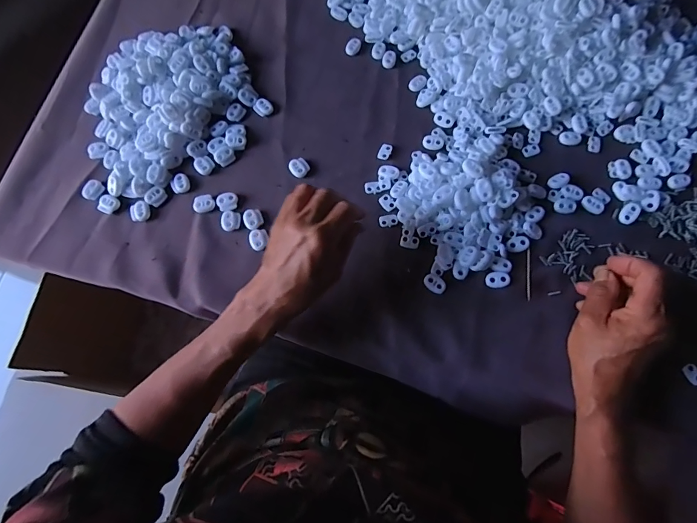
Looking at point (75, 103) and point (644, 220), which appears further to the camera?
point (75, 103)

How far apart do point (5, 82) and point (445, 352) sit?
1495 millimetres

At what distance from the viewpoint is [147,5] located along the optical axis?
50.5 cm

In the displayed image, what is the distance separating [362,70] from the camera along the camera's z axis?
46.5 cm

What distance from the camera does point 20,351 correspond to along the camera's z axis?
62.8 centimetres

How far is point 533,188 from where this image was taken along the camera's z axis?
16.01 inches

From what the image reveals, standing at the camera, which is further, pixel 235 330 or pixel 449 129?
pixel 449 129

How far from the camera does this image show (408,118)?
17.42 inches

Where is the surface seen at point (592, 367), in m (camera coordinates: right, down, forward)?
(0.199, 0.087, 0.322)

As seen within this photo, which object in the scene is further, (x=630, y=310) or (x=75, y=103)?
(x=75, y=103)

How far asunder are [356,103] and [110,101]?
279 mm

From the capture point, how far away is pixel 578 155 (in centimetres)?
42.6

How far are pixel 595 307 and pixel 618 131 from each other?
222 millimetres

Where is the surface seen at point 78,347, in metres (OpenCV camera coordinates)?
(-0.494, 0.157, 0.724)

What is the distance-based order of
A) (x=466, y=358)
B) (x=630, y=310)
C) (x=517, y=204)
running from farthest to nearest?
(x=517, y=204), (x=466, y=358), (x=630, y=310)

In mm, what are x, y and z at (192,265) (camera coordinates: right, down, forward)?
(-160, 4, 404)

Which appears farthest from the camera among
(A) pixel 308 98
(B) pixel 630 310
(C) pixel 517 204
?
(A) pixel 308 98

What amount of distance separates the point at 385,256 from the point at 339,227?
0.310ft

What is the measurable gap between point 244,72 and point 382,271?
0.29 m

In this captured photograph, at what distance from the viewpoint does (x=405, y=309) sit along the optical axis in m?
0.39

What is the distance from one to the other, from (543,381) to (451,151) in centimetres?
24.8

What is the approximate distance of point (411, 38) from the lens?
46.5 centimetres

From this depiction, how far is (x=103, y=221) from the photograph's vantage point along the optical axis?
42.2 cm
